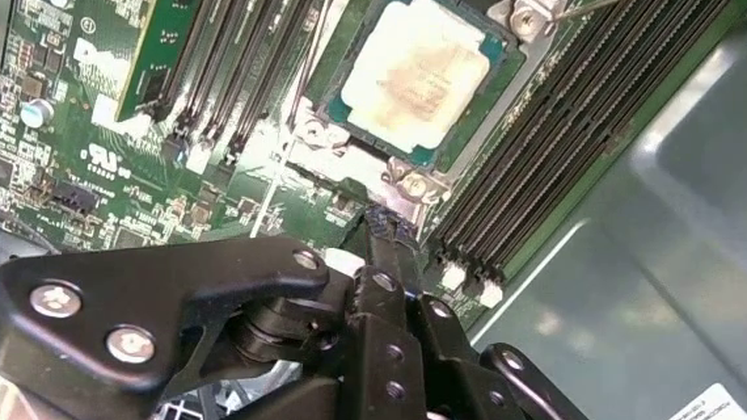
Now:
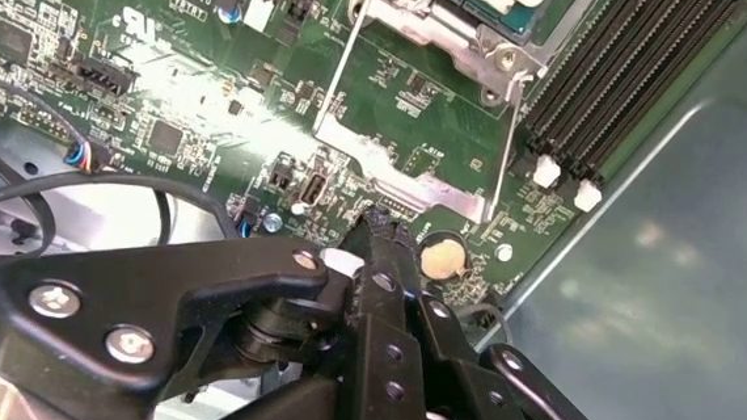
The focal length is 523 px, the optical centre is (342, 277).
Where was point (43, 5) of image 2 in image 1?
[22, 143]
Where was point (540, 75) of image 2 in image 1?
[445, 197]
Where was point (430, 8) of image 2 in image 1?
[346, 148]
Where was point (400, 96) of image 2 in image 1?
[328, 211]
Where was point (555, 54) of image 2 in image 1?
[458, 178]
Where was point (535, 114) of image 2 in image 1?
[444, 226]
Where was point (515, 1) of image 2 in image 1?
[417, 145]
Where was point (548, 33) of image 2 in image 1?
[451, 162]
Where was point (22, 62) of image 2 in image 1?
[6, 184]
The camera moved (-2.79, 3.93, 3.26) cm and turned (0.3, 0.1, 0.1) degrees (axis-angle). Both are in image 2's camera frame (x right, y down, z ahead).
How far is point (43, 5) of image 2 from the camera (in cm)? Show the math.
In image 1: (22, 143)
Lens distortion: small
Corrected for the turn = (22, 143) rotated by (-0.3, -0.1, -0.1) degrees = (21, 146)
Disparity in y = 146 - 5 = 141 px
Pixels from centre = 146 - 277 = -131 px
Depth = (focal length · move down - pixels from centre · move ahead) / disparity = (523 · 3.93 - (-131) · 3.26) / 141 = (2055.39 - (-427.06)) / 141 = 2482.45 / 141 = 17.6 cm
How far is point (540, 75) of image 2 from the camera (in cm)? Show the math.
In image 1: (445, 197)
Lens distortion: small
Corrected for the turn = (445, 197) rotated by (-0.3, -0.1, -0.1) degrees = (444, 200)
Disparity in y = 200 - 75 = 125 px
Pixels from centre = 200 - 277 = -77 px
Depth = (focal length · move down - pixels from centre · move ahead) / disparity = (523 · 3.93 - (-77) · 3.26) / 125 = (2055.39 - (-251.02)) / 125 = 2306.41 / 125 = 18.5 cm
